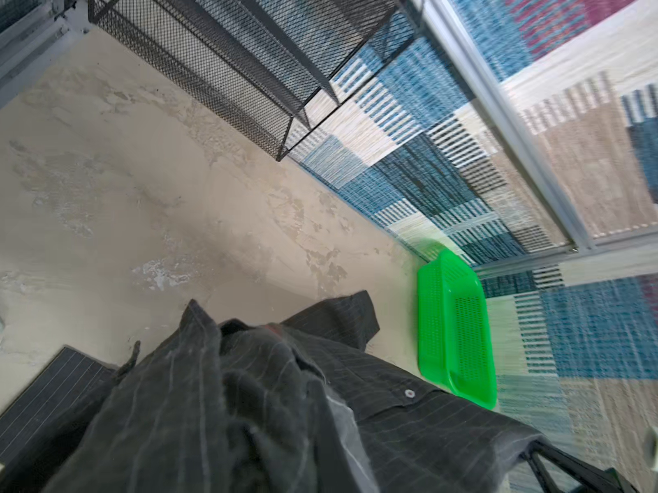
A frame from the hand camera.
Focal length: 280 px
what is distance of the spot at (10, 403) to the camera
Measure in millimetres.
268 mm
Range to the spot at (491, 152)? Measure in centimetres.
61 cm
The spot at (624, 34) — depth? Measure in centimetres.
42 cm
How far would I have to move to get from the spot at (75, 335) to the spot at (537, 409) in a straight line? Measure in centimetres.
98 cm
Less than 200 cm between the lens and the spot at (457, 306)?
Yes
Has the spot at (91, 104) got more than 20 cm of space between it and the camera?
Yes
